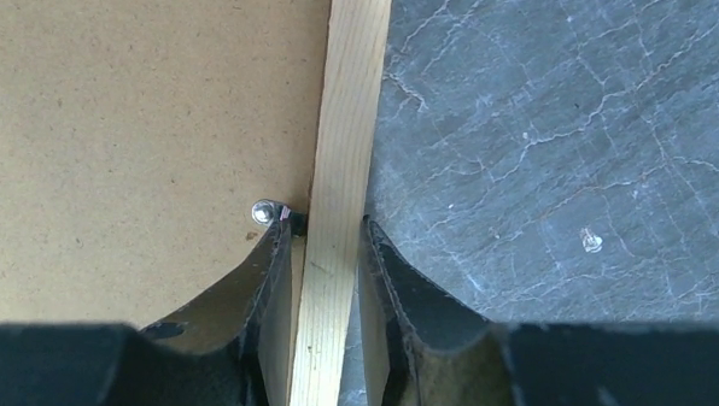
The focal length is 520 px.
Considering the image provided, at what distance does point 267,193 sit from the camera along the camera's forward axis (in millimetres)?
152

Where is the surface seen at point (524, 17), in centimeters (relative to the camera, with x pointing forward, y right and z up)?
(15.2, 4.8, 5.4)

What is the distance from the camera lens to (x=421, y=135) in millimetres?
159

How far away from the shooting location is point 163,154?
14.3 cm

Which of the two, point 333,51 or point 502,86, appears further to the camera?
point 502,86

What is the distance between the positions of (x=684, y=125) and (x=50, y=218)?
19.6 centimetres

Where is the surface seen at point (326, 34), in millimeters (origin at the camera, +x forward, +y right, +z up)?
(138, -9, 46)

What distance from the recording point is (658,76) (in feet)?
0.53

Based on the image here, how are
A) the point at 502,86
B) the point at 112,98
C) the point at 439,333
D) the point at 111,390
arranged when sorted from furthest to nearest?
1. the point at 502,86
2. the point at 112,98
3. the point at 439,333
4. the point at 111,390

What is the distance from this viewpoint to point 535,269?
18.0 cm

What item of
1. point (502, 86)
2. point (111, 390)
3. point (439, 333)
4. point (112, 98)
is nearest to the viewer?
point (111, 390)

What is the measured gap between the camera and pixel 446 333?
7.4 cm

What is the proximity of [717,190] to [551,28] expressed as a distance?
82 mm

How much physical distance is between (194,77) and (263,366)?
0.300 ft

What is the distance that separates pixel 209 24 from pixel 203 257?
68 millimetres

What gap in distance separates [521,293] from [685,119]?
7.6 cm

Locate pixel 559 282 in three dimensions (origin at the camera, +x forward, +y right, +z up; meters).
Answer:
(0.182, 0.068, -0.027)

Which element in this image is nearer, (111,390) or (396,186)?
(111,390)

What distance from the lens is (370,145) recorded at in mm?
148

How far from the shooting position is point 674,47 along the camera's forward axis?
0.527 ft

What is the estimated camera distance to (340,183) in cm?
14.8

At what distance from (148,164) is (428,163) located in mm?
83

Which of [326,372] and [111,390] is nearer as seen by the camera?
[111,390]
